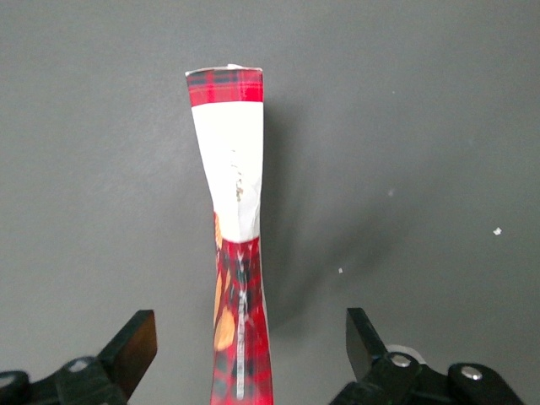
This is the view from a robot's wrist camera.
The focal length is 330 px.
| the box at x=236, y=253 forward distance from tips along the gripper's pointing direction | 2.9 cm |
| wrist-cam TCP alignment to the box at x=236, y=253 | 0.8 cm left / 2.1 cm up |
